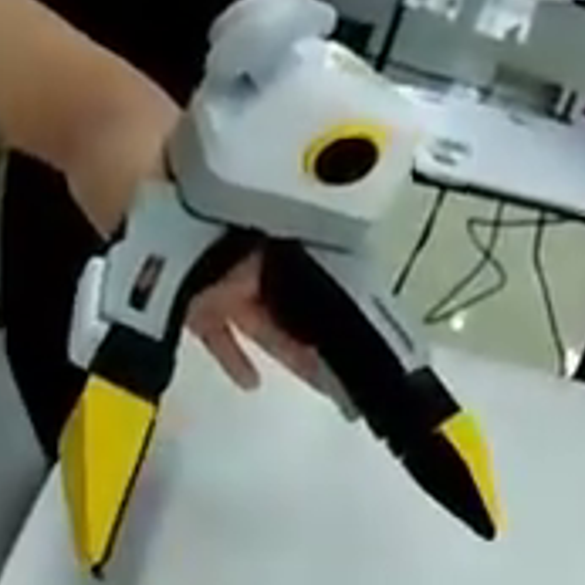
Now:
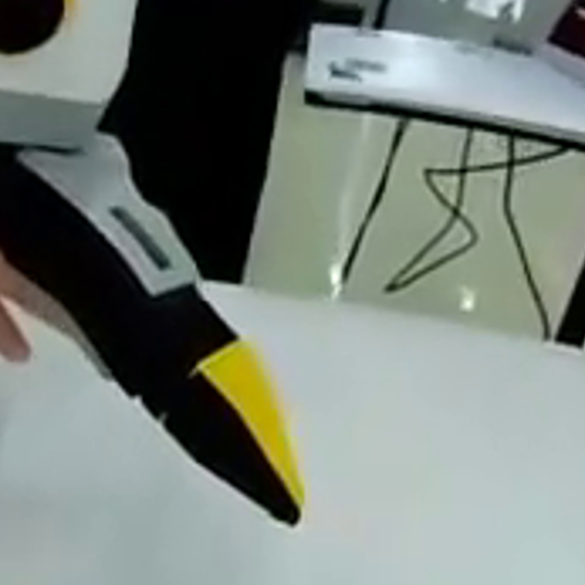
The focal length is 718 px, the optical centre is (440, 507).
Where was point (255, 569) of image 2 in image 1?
[402, 552]
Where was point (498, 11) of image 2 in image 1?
[504, 34]
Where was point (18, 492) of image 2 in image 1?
[213, 486]
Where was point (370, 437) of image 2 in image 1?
hidden
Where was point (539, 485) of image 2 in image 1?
out of view
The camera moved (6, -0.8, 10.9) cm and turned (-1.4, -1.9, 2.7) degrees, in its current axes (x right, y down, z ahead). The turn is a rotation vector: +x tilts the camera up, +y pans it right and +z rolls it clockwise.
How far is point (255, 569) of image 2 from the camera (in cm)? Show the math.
Same point in image 1: (402, 552)
Lens distortion: small
With the camera's turn undone = (402, 552) rotated by (1.4, 1.9, -2.7) degrees = (428, 536)
Disparity in x = 428 - 255 = 173 px
Pixels from centre = 428 - 440 = -12 px
Depth = (focal length * move right - pixels from centre * move ahead) / disparity = (718 * 6 - (-12) * 10.9) / 173 = (4308 - (-130.8)) / 173 = 4438.8 / 173 = 25.7 cm
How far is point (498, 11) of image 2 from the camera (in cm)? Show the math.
Same point in image 1: (504, 34)
Lens distortion: too large to triangulate
Depth by eye ~ 430.0 cm
